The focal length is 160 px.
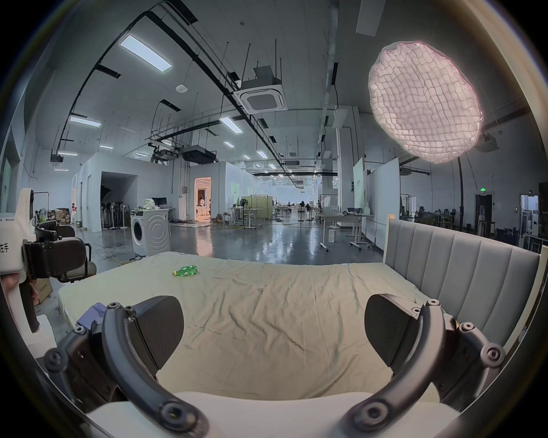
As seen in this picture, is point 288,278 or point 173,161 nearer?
point 288,278

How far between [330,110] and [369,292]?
7.13m

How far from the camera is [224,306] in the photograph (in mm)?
635

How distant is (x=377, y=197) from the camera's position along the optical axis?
3189 millimetres

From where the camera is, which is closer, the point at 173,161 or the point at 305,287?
the point at 305,287

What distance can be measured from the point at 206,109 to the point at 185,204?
15.042 ft

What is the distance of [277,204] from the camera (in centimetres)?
754.2

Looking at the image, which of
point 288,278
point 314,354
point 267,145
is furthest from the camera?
point 267,145

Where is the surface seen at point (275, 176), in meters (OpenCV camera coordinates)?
(0.076, -2.066, 7.599)

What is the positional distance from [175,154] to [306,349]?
28.583ft

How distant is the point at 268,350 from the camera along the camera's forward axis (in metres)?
0.41

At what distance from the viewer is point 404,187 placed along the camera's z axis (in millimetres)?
6656

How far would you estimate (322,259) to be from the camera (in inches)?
107.86

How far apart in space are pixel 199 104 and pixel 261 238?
19.189 ft

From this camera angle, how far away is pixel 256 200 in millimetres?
7349

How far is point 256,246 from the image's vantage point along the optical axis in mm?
3658

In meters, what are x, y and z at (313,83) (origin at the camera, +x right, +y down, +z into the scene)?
(1.343, -4.658, 4.157)

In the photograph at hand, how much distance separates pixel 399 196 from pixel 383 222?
819mm

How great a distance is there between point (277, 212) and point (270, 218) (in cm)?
45.6

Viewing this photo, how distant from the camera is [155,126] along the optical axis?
5660mm

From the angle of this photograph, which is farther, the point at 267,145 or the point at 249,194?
the point at 249,194

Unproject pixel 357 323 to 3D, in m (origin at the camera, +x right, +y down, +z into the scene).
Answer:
(0.325, 0.408, 0.491)

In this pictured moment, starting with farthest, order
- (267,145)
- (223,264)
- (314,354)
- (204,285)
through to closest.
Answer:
(267,145)
(223,264)
(204,285)
(314,354)
